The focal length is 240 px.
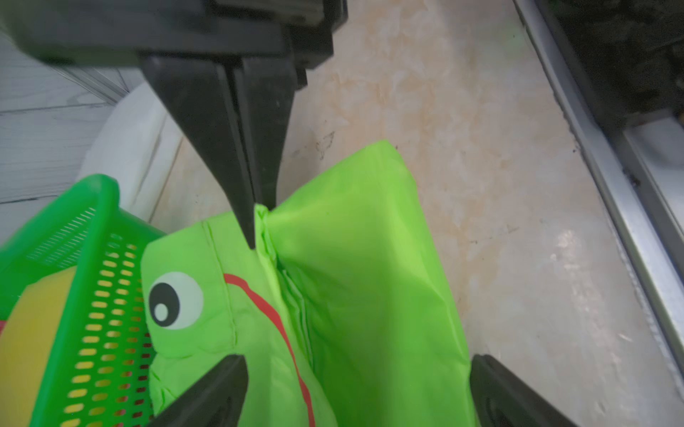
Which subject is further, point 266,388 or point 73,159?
point 73,159

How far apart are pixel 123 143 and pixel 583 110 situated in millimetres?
529

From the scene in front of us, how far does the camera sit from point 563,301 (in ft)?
0.412

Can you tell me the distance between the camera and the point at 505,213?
0.494 ft

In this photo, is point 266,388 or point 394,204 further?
point 266,388

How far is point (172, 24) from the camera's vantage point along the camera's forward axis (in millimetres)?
71

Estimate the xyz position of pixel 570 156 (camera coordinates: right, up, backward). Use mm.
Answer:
(137, 39, -147)

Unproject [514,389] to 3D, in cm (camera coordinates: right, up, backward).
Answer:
(4.9, -4.6, -7.0)

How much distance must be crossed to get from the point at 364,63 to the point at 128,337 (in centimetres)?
31.6

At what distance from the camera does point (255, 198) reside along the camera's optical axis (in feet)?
0.370

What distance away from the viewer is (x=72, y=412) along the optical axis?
0.500 ft

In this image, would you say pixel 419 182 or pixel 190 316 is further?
pixel 419 182

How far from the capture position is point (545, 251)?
0.446 ft

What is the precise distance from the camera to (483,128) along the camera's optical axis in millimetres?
175

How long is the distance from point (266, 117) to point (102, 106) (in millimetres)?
674

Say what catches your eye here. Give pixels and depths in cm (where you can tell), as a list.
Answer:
- table (481,147): 17.0 cm
- folded raincoat (343,295)
- basket (99,193)

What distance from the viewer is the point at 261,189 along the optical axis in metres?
0.110

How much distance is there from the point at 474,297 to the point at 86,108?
2.485ft
